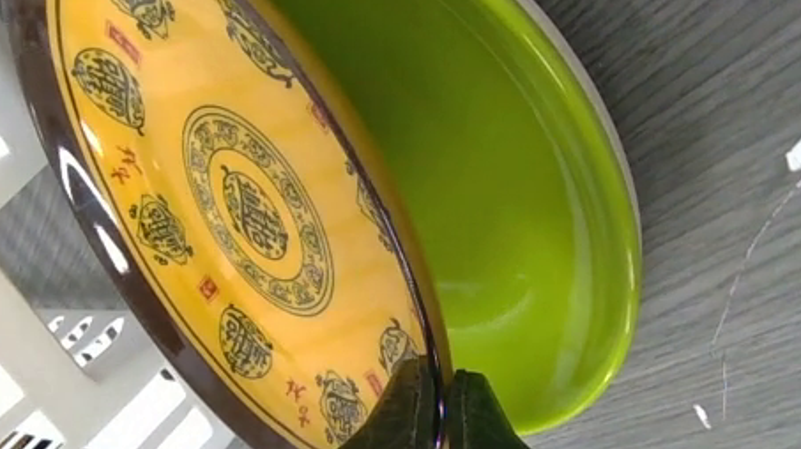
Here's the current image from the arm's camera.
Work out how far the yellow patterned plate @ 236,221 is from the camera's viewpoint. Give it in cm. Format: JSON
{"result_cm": 19.8}

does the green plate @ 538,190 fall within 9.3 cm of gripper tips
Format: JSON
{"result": true}

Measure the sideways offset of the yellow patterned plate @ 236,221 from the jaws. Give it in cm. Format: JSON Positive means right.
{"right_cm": -5.5}

